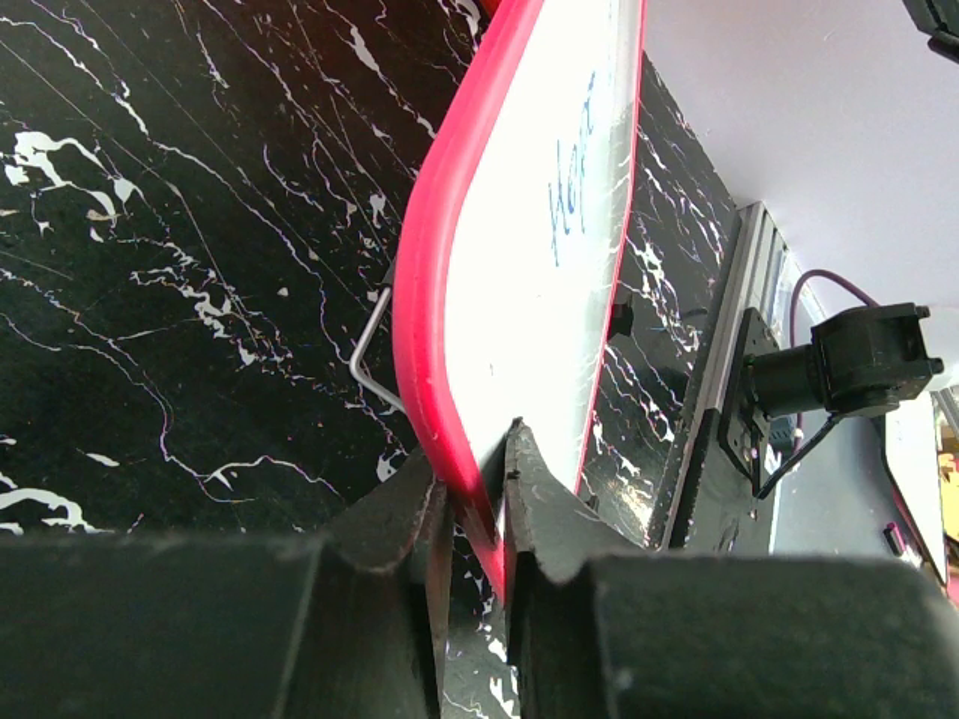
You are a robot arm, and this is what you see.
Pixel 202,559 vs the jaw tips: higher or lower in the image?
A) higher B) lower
B
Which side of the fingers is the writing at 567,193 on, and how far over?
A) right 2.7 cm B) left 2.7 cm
A
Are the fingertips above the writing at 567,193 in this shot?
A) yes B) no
B
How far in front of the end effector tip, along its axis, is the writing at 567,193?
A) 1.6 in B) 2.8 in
B
